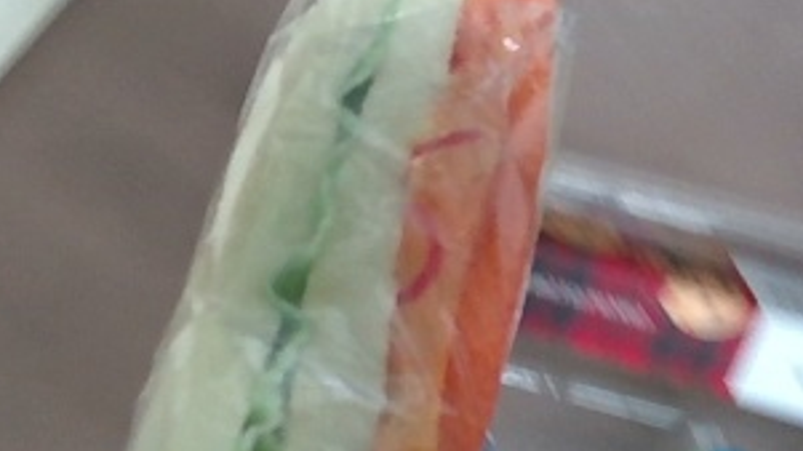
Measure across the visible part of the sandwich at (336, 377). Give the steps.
Real span: about 4.4 cm
Edge pixels: (166, 328), (489, 422)
Span in pixels = sqrt((489 - 166)^2 + (422 - 328)^2) = 336 px
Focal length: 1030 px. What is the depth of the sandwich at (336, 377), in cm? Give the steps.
Depth = focal length * real span / span in pixels = 1030 * 4.4 / 336 = 13.5 cm
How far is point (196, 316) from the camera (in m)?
0.132
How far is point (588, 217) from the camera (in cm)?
50.4
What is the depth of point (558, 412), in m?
0.537
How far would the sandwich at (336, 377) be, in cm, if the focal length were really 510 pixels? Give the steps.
Depth = focal length * real span / span in pixels = 510 * 4.4 / 336 = 6.7 cm
